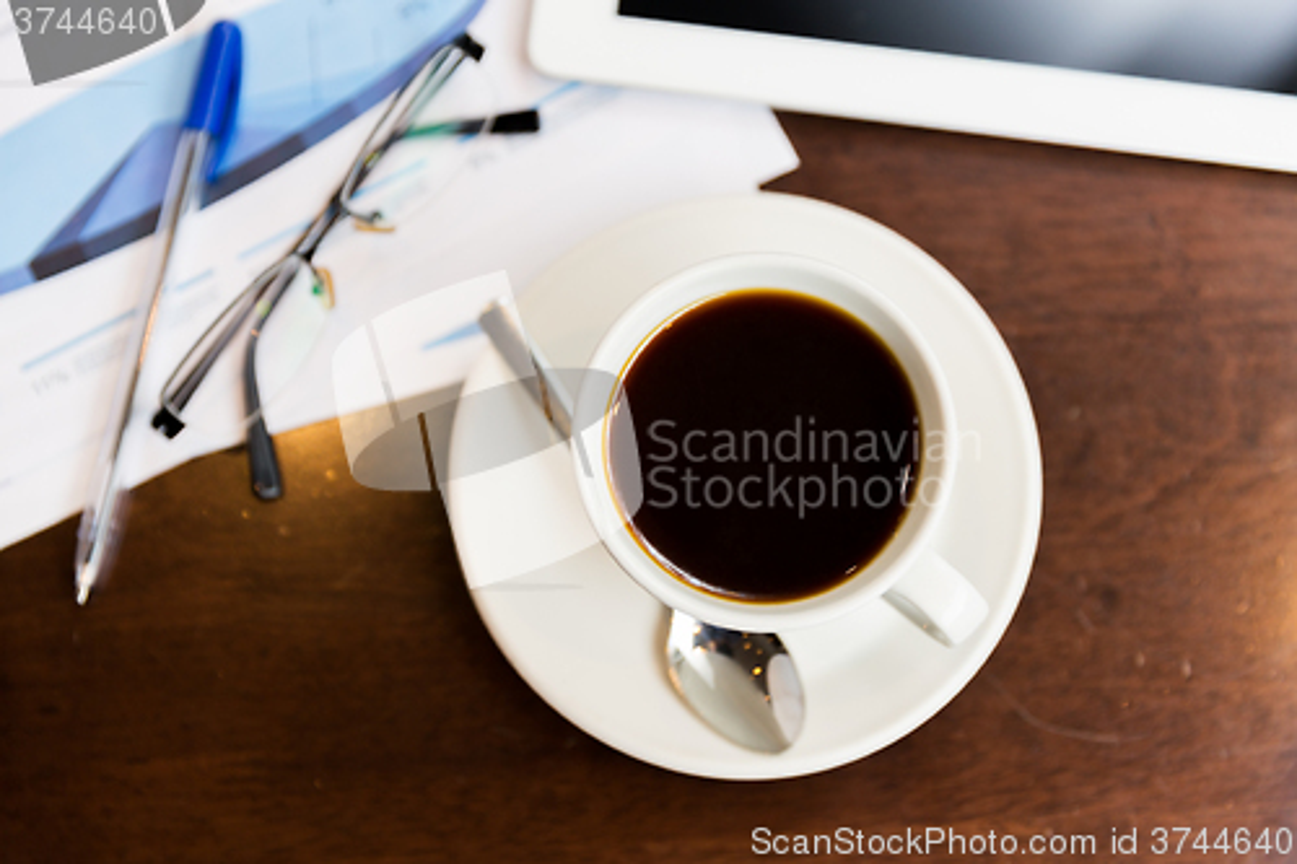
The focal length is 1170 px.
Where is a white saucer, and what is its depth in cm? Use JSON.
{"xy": [839, 657], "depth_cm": 27.8}
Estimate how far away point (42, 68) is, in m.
0.314
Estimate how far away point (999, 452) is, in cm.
27.8
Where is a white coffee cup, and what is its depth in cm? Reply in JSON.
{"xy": [927, 504], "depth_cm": 24.9}
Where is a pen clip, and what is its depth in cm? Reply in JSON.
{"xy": [219, 92], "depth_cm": 30.8}
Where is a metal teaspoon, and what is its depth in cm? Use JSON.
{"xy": [693, 647], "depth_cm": 27.9}
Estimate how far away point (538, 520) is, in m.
0.281
